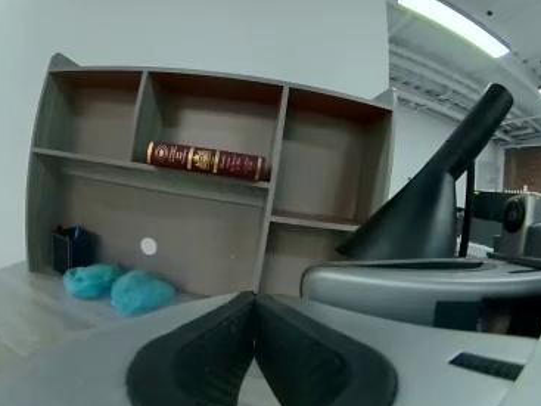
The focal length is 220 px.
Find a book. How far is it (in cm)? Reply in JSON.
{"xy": [207, 160], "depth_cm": 39.1}
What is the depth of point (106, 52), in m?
0.553
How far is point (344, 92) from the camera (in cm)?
58.6
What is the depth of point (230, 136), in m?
0.565
